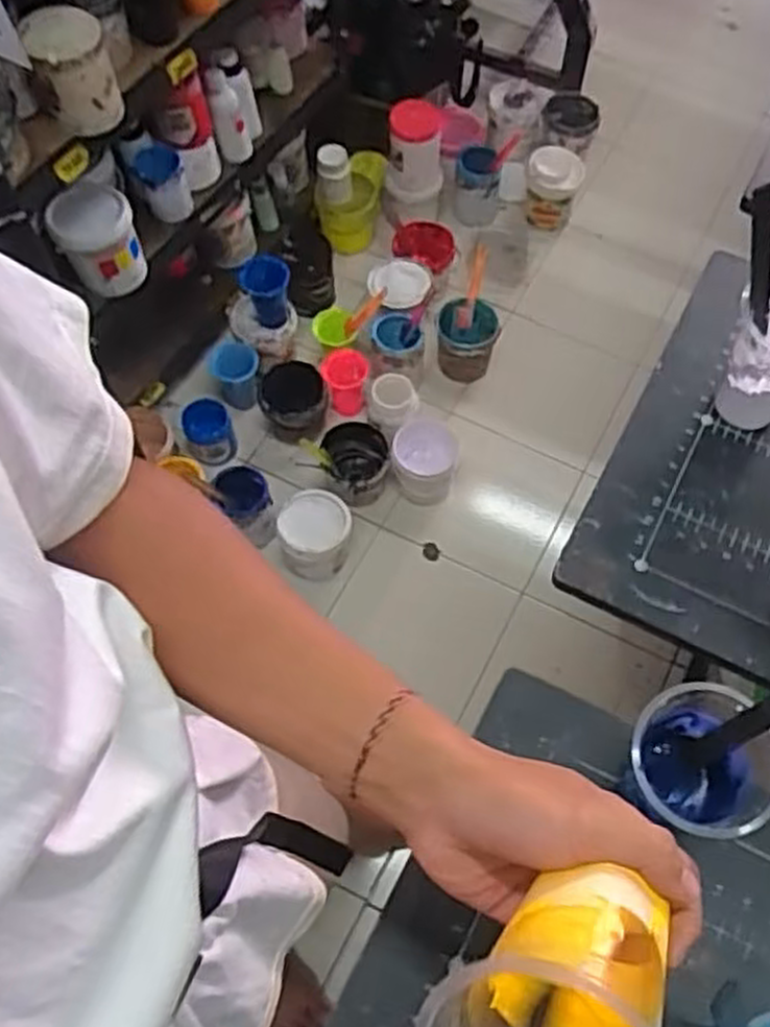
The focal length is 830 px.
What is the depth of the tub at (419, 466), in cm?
154.2
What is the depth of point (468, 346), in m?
1.64
